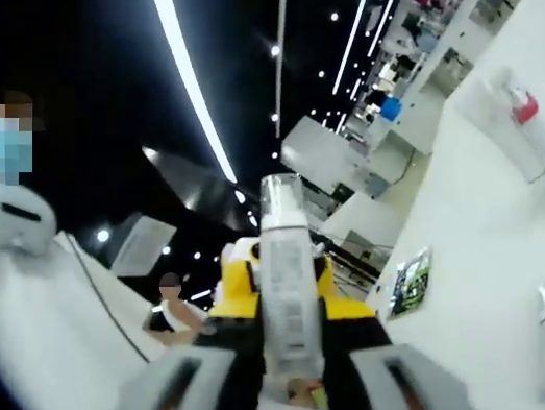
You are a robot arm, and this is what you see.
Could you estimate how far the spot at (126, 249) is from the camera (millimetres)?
Somewhere near 2137 mm.
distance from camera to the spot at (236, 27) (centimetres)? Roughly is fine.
It's about 189 cm away.
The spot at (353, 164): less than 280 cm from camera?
Nope
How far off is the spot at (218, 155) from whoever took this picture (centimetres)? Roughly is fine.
Roughly 298 cm from the viewpoint.
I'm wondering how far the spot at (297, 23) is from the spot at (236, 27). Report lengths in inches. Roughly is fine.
52 in or so.
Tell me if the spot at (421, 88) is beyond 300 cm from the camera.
Nope
